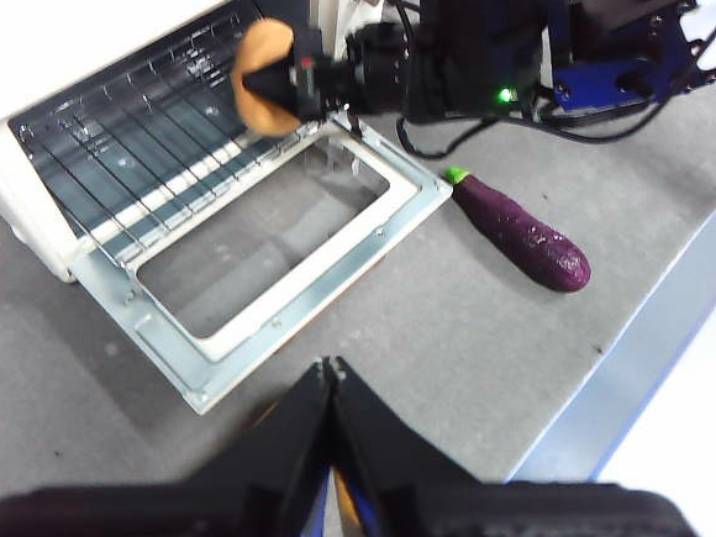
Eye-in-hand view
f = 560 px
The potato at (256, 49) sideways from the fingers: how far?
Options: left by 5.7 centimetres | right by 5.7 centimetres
left by 5.7 centimetres
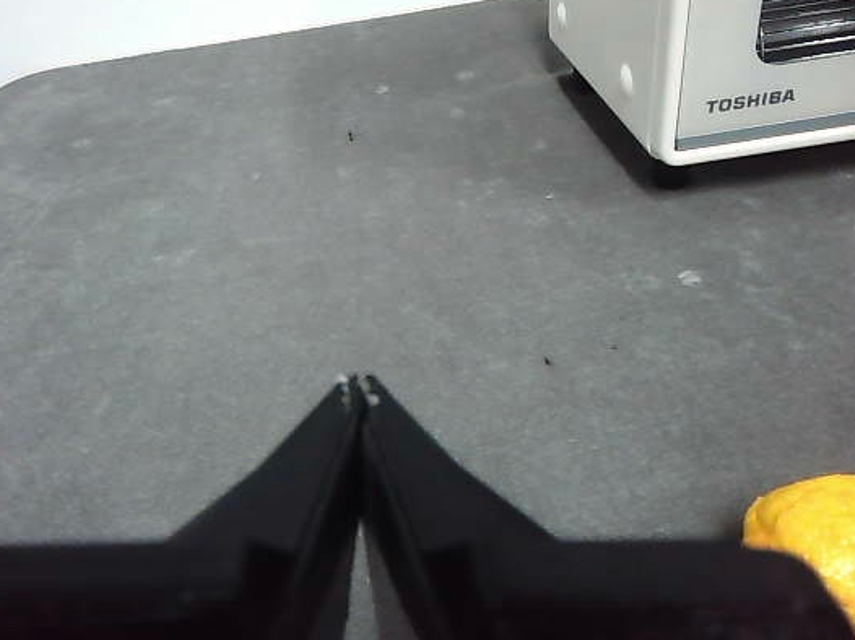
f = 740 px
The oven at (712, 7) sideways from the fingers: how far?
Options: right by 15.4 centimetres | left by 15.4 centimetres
right by 15.4 centimetres
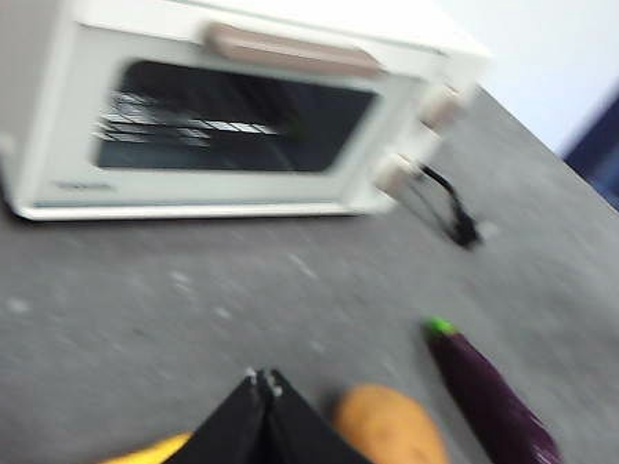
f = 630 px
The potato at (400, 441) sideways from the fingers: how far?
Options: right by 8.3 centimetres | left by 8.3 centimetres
right by 8.3 centimetres
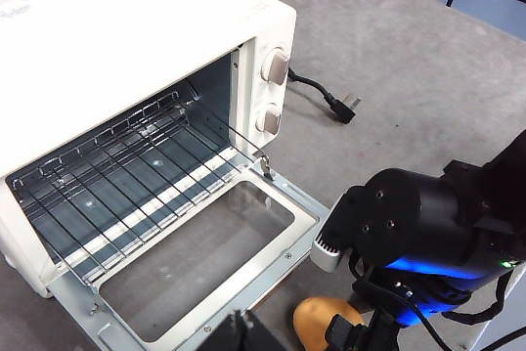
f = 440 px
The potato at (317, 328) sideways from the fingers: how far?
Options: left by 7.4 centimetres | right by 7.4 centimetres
right by 7.4 centimetres
